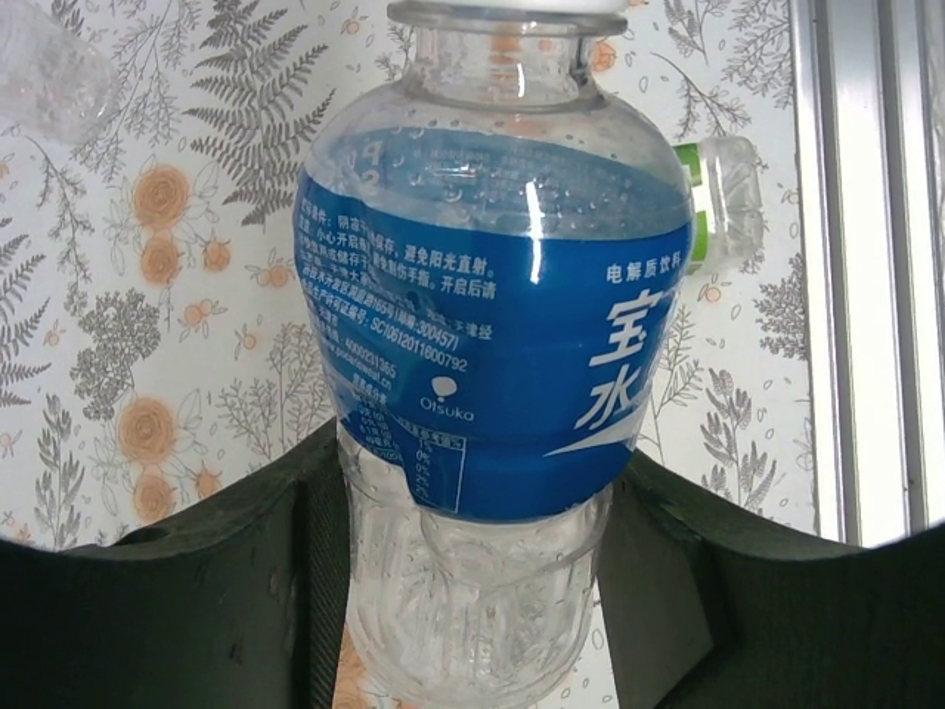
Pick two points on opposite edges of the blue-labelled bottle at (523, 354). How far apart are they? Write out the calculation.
Real size ≈ 4.9 cm
Edge pixels: (324, 354), (656, 354)
Size in the image = 656 - 324 = 332 px
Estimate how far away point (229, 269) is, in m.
0.352
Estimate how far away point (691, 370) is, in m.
0.301
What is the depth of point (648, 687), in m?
0.086
